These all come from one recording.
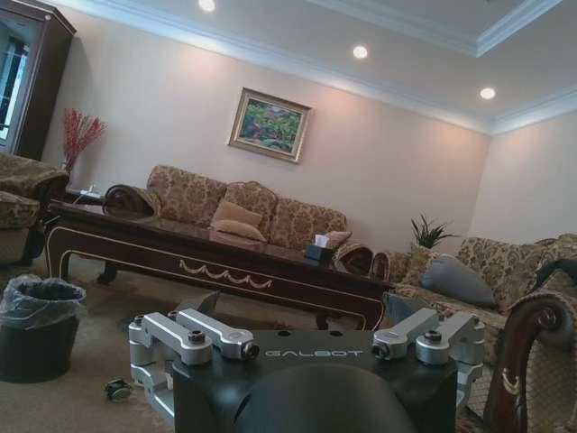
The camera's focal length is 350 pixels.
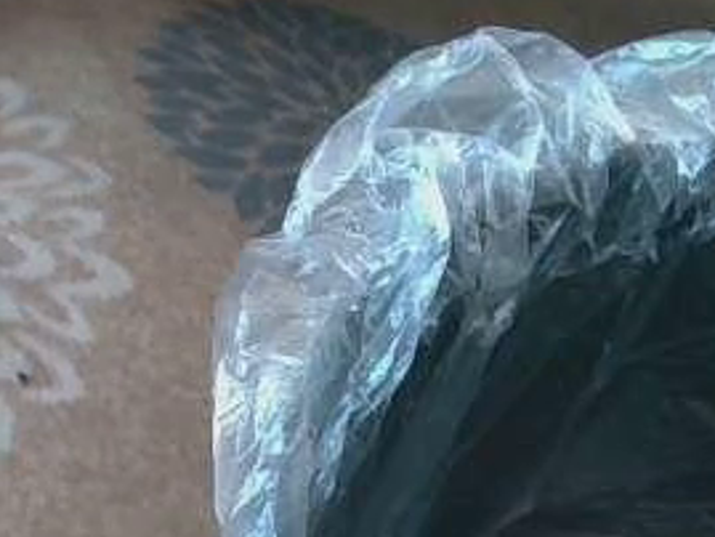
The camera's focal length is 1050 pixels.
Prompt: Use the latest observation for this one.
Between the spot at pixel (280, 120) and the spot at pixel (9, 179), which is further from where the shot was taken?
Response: spot at pixel (280, 120)

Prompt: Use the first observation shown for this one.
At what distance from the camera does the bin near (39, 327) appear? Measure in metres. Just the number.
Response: 1.05

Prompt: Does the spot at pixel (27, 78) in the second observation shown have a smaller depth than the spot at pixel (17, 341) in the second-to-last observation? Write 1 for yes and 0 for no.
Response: 1

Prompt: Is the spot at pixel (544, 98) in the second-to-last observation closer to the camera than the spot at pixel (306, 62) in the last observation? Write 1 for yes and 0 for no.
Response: 0

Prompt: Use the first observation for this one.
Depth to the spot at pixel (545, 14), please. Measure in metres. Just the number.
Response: 2.41

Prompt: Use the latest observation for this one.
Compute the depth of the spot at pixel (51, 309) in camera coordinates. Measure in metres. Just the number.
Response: 0.62

